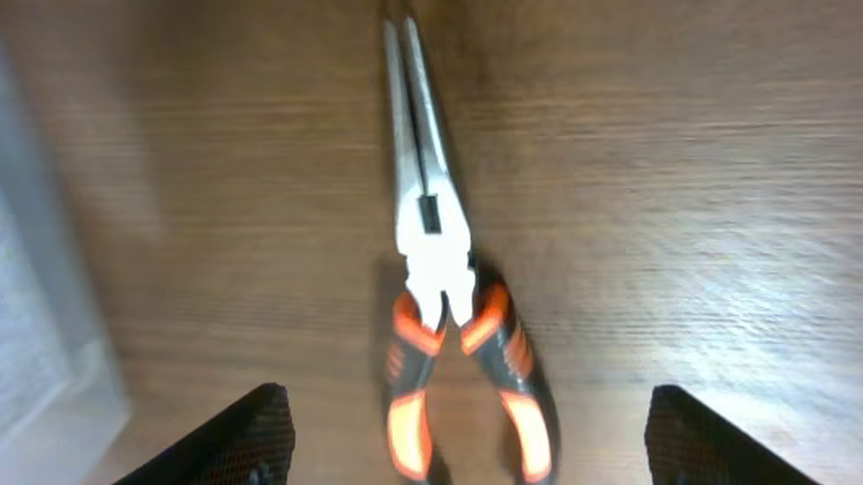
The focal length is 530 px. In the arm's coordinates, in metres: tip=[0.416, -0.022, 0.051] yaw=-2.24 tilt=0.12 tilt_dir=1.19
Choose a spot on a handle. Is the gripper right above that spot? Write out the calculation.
Handle: at (497, 344)
Spot straight below the gripper: (491, 243)
Gap right in the image ≈ 0.004 m
Gap up in the image ≈ -0.024 m
Image right, in the arm's axes = (cos(yaw), sin(yaw)) = (cos(-2.24), sin(-2.24)) = (-0.620, -0.784)
Image up, in the arm's axes = (-sin(yaw), cos(yaw)) = (0.784, -0.620)
Move = gap right * image right + gap up * image up = 0.004 * (-0.620, -0.784) + (-0.024) * (0.784, -0.620) = (-0.021, 0.012) m
New position = tip + move = (0.416, -0.022) + (-0.021, 0.012) = (0.395, -0.010) m
Length of the move = sqrt((-0.021)^2 + 0.012^2) = 0.024 m
Lined up (within 0.02 m)? 0.024 >= 0.02, so no
